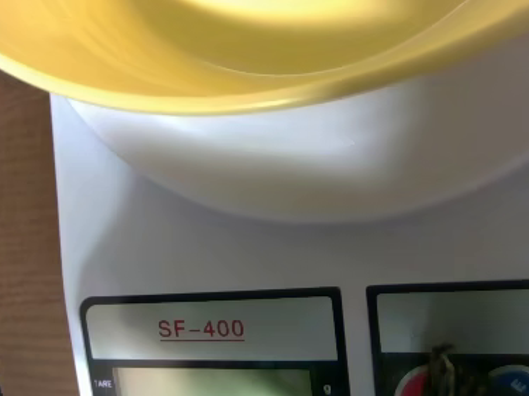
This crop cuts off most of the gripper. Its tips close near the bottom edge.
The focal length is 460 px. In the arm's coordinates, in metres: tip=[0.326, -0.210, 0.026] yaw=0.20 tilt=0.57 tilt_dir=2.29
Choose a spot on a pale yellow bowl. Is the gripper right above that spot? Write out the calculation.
Pale yellow bowl: pixel (173, 42)
Going straight down, the gripper lands at: (227, 365)
Gap right in the image ~ -0.007 m
Gap up in the image ~ 0.072 m
Image right, in the arm's axes = (cos(yaw), sin(yaw)) = (cos(0.20), sin(0.20)) = (0.980, 0.199)
Image up, in the arm's axes = (-sin(yaw), cos(yaw)) = (-0.199, 0.980)
Move = gap right * image right + gap up * image up = -0.007 * (0.980, 0.199) + 0.072 * (-0.199, 0.980) = (-0.021, 0.069) m
Goal = tip + move = (0.326, -0.210) + (-0.021, 0.069) = (0.305, -0.141) m
Distance to move = sqrt((-0.021)**2 + 0.069**2) = 0.072 m
Lined up (within 0.02 m)? 0.072 >= 0.02, so no
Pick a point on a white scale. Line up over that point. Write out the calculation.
White scale: pixel (255, 325)
Going straight down, the gripper lands at: (227, 365)
Gap right in the image ~ 0.007 m
Gap up in the image ~ 0.011 m
Image right, in the arm's axes = (cos(yaw), sin(yaw)) = (cos(0.20), sin(0.20)) = (0.980, 0.199)
Image up, in the arm's axes = (-sin(yaw), cos(yaw)) = (-0.199, 0.980)
Move = gap right * image right + gap up * image up = 0.007 * (0.980, 0.199) + 0.011 * (-0.199, 0.980) = (0.005, 0.012) m
Goal = tip + move = (0.326, -0.210) + (0.005, 0.012) = (0.331, -0.198) m
Distance to move = sqrt(0.005**2 + 0.012**2) = 0.013 m
Already lined up (within 0.02 m)? 0.013 < 0.02, so yes
